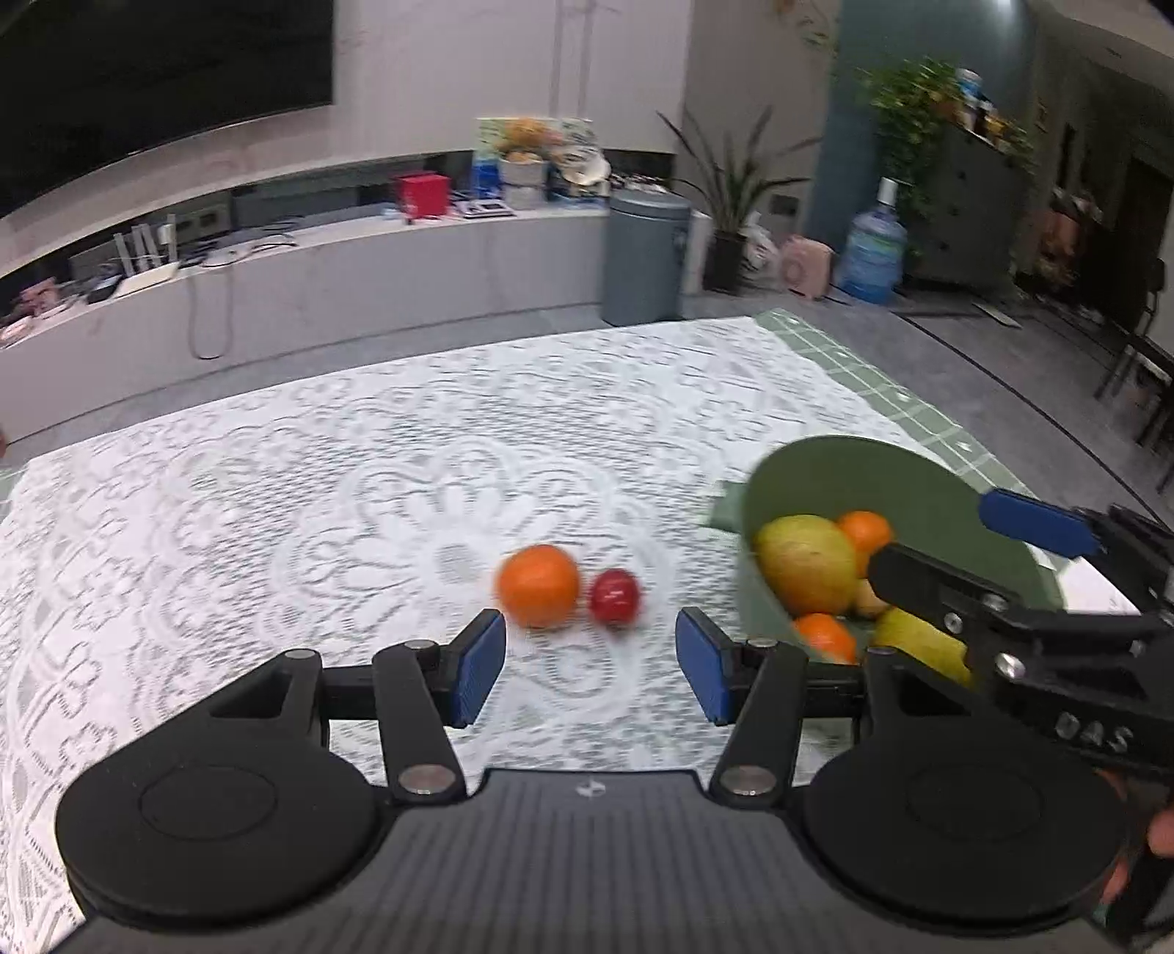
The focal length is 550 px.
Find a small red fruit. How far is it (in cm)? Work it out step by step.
Location: (614, 596)
Opposite edges: (611, 626), (618, 568)
Apparent span = √((618 − 611)² + (626 − 568)²) = 58 px
Real span ≈ 3.3 cm
Distance from the camera = focal length × real span ÷ apparent span = 550 × 3.3 ÷ 58 = 31.3 cm
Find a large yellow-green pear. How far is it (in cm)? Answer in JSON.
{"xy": [803, 561], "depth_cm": 27.4}
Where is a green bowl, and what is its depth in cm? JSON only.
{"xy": [866, 470], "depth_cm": 32.6}
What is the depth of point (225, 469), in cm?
37.9
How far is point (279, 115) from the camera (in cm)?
112.2
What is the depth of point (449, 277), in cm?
146.3
